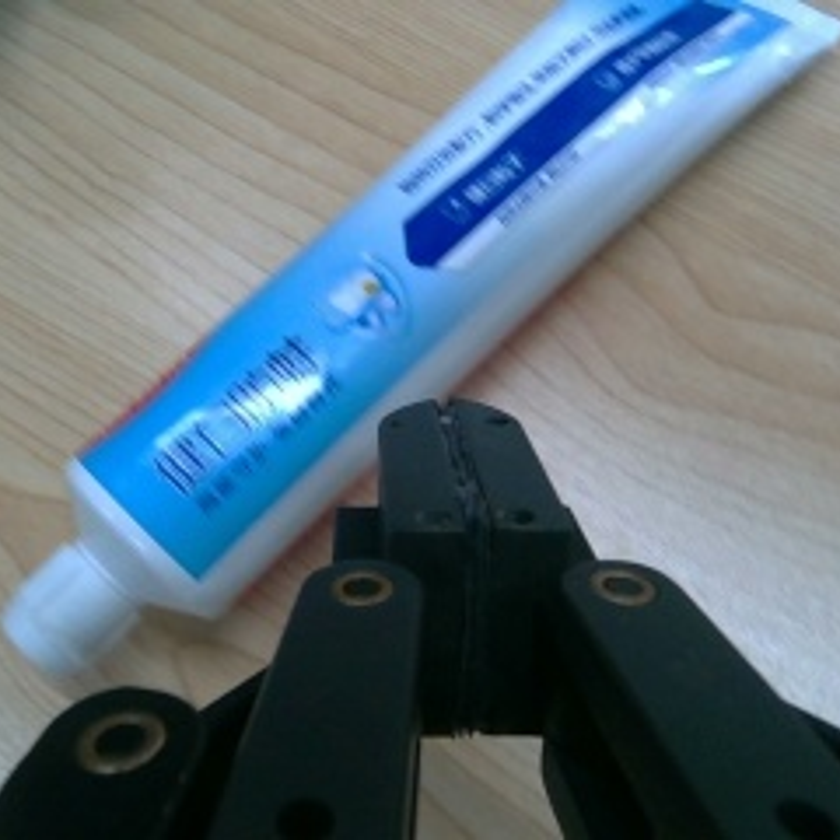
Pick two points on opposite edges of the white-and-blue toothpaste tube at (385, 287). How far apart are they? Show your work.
Physical size ≈ 3.6 cm
Edges: (330, 229), (464, 372)
Size in pixels = √((464 − 330)² + (372 − 229)²) = 196 px
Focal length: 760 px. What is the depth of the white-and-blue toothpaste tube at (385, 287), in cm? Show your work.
Depth = focal length × physical size / size in pixels = 760 × 3.6 / 196 = 14.0 cm
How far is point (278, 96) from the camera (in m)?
0.194
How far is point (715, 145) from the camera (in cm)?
17.2
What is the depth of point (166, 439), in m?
0.122
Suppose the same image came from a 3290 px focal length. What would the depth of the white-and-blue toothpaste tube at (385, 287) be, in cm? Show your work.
Depth = focal length × physical size / size in pixels = 3290 × 3.6 / 196 = 60.4 cm
